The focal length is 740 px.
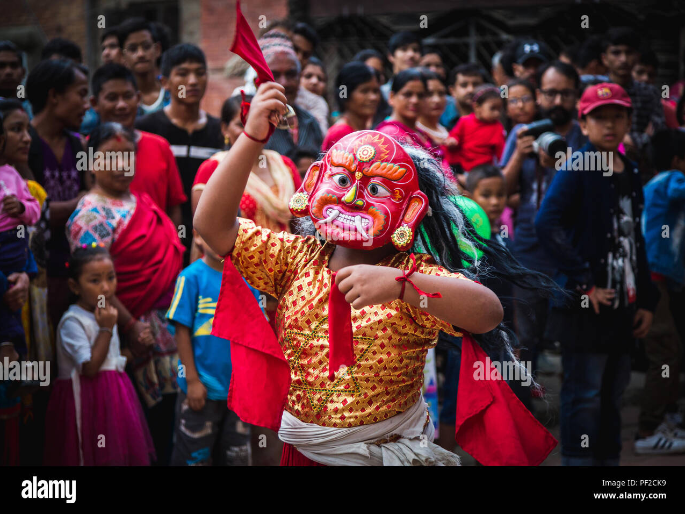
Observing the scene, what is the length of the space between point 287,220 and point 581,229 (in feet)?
5.26

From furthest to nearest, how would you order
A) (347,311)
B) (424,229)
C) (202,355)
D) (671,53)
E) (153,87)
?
1. (671,53)
2. (153,87)
3. (202,355)
4. (424,229)
5. (347,311)

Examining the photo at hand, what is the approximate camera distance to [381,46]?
10054mm

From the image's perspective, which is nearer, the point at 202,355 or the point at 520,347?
the point at 520,347

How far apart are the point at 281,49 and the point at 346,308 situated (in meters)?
3.08

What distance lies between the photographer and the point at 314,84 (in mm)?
6063

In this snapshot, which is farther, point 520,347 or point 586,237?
point 586,237

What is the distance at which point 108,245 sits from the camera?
3.90 m

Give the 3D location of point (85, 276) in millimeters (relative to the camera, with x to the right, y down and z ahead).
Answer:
(-1284, 95, 3690)

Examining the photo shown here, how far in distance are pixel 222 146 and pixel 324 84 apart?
169cm

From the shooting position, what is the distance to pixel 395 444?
231 cm

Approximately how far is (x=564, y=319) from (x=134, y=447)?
2.33 meters

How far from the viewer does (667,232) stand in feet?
17.0

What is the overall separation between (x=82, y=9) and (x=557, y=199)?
31.1 ft

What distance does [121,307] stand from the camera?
386 cm

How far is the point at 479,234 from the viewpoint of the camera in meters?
2.60

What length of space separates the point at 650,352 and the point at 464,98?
9.12 feet

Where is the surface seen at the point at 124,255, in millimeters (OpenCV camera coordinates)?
(-1168, -10, 3957)

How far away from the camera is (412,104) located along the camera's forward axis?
4921 millimetres

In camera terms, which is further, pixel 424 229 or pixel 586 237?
pixel 586 237

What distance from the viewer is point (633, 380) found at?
257 inches

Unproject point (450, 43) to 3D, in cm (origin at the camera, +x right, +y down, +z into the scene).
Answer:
(144, -284, 986)

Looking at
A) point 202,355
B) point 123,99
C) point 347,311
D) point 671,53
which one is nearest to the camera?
point 347,311
